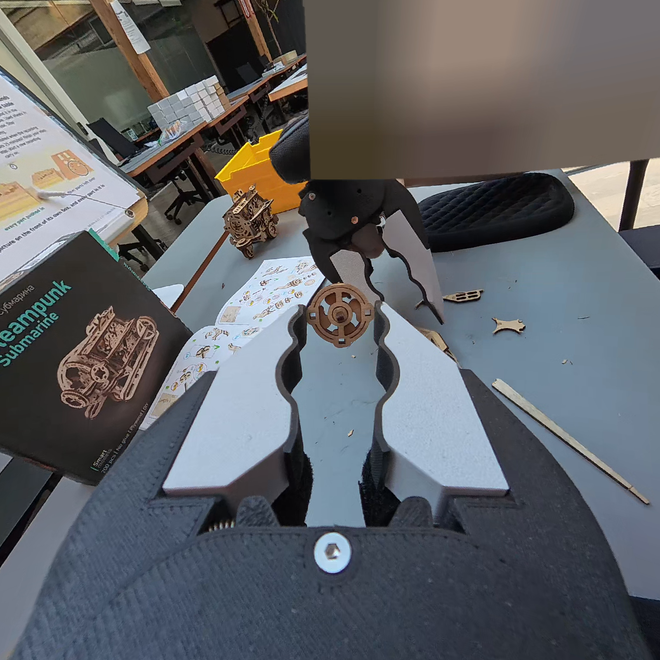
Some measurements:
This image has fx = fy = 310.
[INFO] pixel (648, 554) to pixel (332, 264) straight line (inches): 10.5
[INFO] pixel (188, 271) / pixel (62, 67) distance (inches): 235.6
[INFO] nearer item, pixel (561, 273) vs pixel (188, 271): pixel (561, 273)
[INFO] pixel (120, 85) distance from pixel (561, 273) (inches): 272.0
